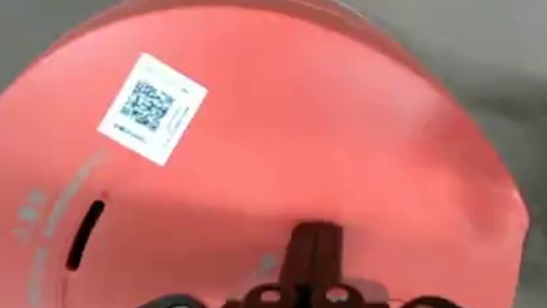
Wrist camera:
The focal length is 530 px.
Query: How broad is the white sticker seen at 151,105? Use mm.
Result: 20 millimeters
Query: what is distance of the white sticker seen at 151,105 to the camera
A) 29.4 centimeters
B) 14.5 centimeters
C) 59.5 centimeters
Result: B) 14.5 centimeters
